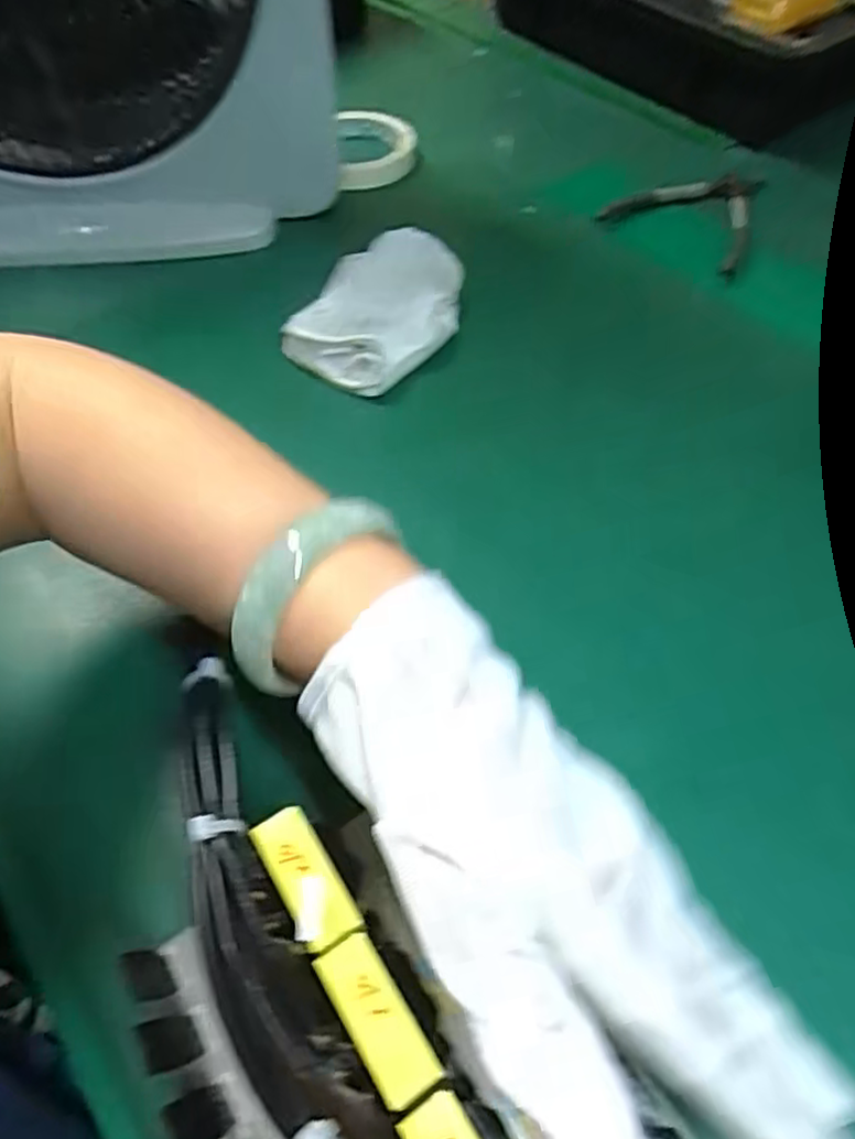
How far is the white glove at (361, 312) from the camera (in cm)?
46.7
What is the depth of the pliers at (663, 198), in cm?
55.1
